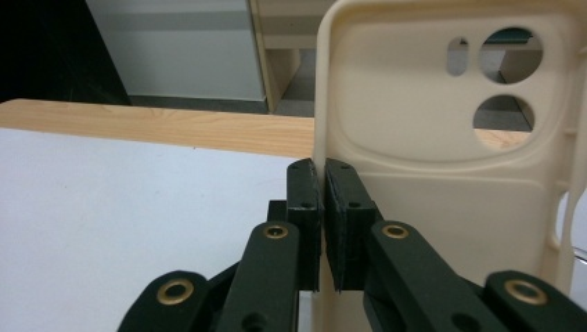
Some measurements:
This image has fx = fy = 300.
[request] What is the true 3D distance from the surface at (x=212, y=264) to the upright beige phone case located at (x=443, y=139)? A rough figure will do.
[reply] Around 6 in.
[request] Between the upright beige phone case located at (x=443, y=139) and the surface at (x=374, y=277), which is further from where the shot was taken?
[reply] The upright beige phone case located at (x=443, y=139).
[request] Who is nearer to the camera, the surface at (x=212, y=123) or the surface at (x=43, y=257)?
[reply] The surface at (x=43, y=257).
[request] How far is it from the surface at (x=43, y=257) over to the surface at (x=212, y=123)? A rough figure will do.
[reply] Around 8 in.
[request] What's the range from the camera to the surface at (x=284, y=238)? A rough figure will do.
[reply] Around 3 in.
